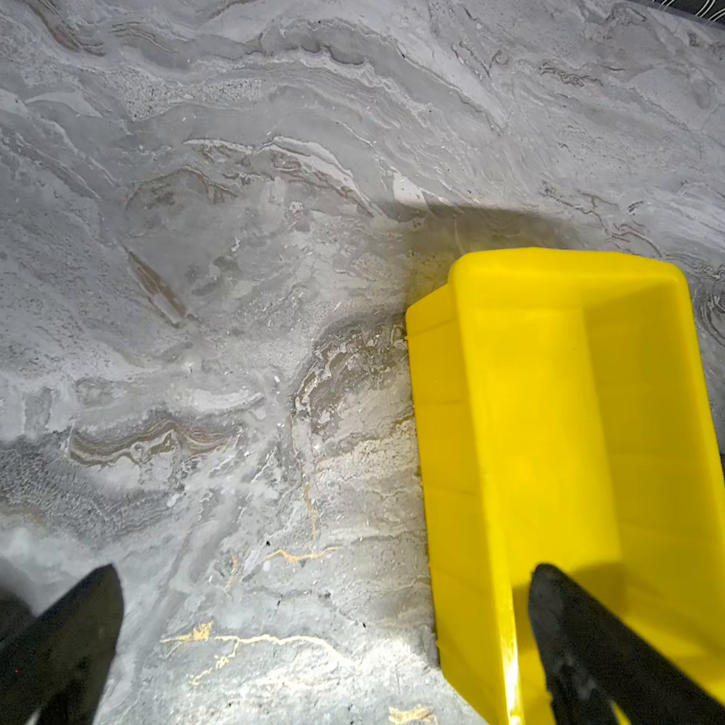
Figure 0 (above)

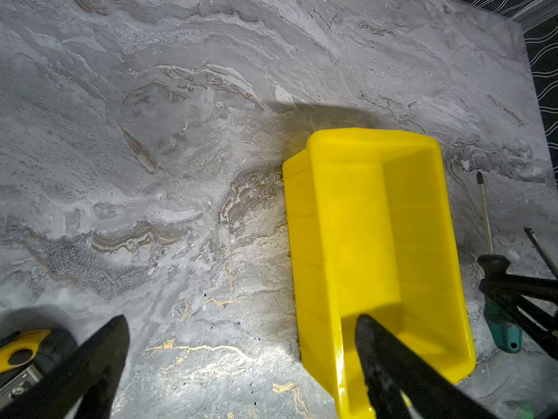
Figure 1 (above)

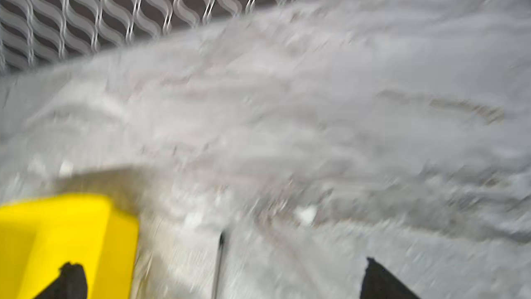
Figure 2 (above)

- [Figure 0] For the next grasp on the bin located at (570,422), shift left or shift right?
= right
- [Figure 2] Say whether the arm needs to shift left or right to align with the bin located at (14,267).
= left
